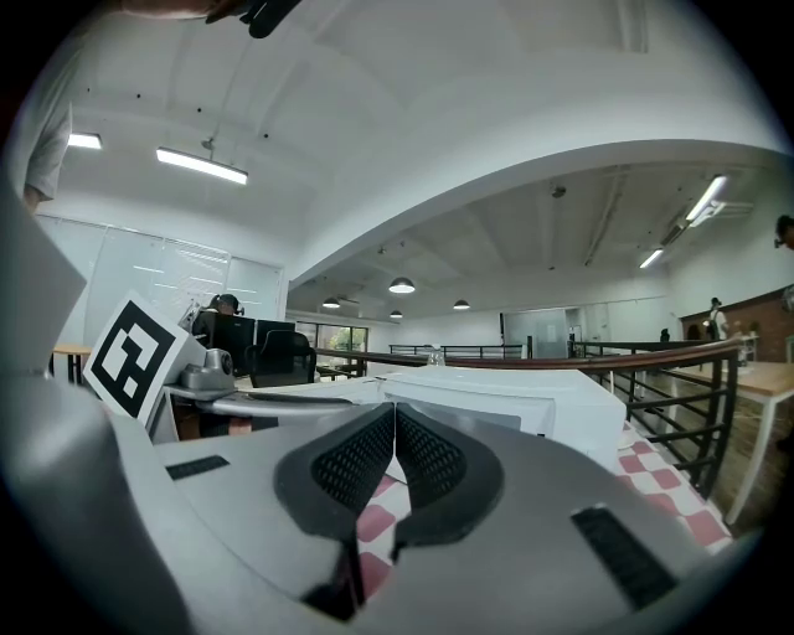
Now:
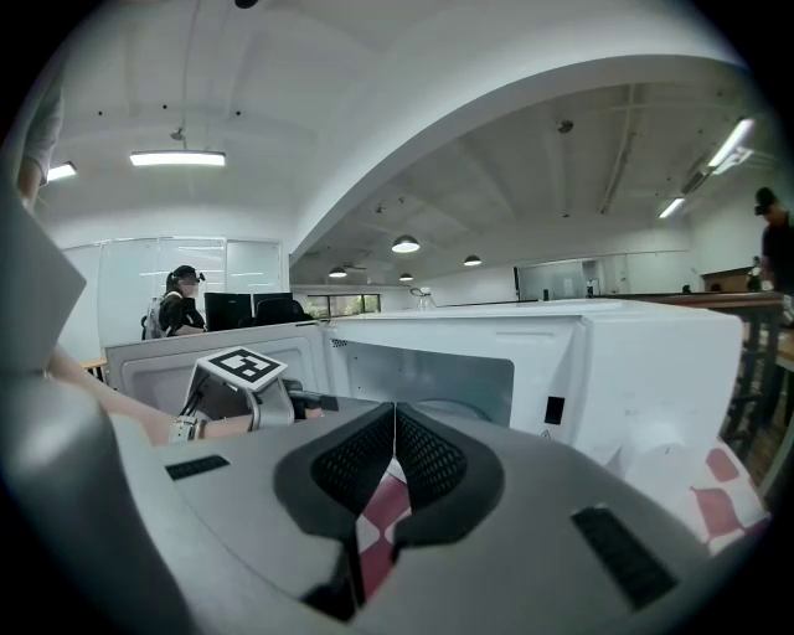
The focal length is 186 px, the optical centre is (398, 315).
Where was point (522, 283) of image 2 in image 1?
[507, 328]
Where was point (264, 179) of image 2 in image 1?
[277, 204]
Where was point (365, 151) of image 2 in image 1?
[381, 202]
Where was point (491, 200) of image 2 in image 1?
[484, 250]
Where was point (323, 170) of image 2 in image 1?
[336, 208]
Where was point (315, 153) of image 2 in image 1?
[330, 189]
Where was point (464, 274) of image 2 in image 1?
[453, 317]
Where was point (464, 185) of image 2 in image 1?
[461, 236]
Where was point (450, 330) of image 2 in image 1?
[487, 399]
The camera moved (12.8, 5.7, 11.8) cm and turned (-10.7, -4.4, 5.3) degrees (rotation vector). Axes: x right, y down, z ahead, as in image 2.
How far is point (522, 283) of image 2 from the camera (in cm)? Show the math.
In image 1: (507, 328)
Lens distortion: too large to triangulate
Estimated depth: about 500.8 cm
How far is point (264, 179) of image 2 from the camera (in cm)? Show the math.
In image 1: (277, 204)
Lens distortion: too large to triangulate
Estimated depth: about 249.2 cm
